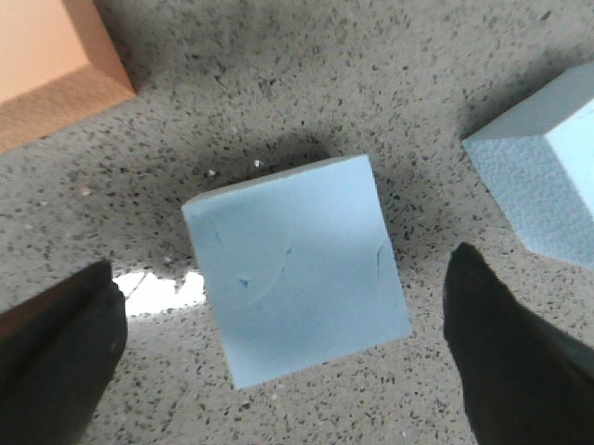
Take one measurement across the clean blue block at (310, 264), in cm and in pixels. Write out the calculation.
Real span ≈ 5.8 cm
Opposite edges: (208, 294), (390, 242)
Apparent span = √((390 − 208)² + (294 − 242)²) = 189 px
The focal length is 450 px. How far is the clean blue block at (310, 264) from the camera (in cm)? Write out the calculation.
Distance = focal length × real span / apparent span = 450 × 5.8 / 189 = 13.8 cm
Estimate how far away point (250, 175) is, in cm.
19.3
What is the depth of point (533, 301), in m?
0.212
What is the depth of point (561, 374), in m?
0.067
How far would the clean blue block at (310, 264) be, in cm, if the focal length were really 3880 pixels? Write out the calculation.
Distance = focal length × real span / apparent span = 3880 × 5.8 / 189 = 119.1 cm
